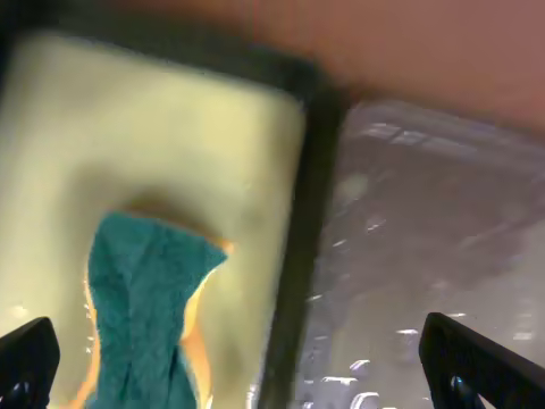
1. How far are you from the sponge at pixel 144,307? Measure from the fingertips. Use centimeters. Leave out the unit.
9.4
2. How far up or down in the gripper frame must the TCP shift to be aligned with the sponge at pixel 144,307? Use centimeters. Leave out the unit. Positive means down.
4.9
